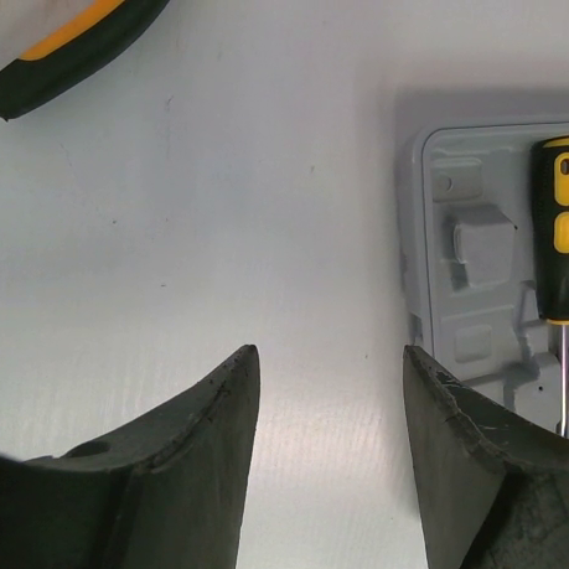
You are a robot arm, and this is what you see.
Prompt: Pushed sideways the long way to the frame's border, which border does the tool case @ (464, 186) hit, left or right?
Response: left

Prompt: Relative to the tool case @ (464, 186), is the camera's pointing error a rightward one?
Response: no

